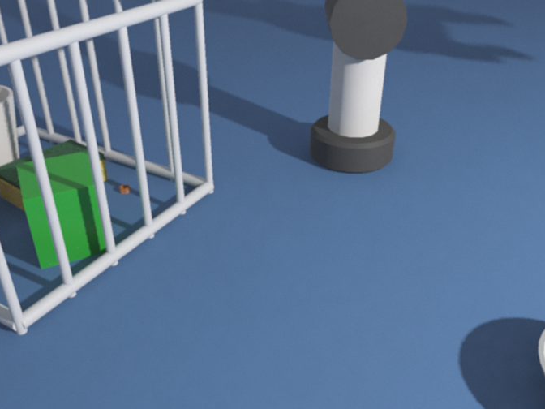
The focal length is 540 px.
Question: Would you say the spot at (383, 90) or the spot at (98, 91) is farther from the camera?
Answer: spot at (383, 90)

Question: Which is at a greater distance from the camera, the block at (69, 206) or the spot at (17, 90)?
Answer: block at (69, 206)

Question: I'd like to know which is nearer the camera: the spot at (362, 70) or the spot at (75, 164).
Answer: spot at (75, 164)

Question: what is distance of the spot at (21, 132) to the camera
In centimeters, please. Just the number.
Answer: 64.4

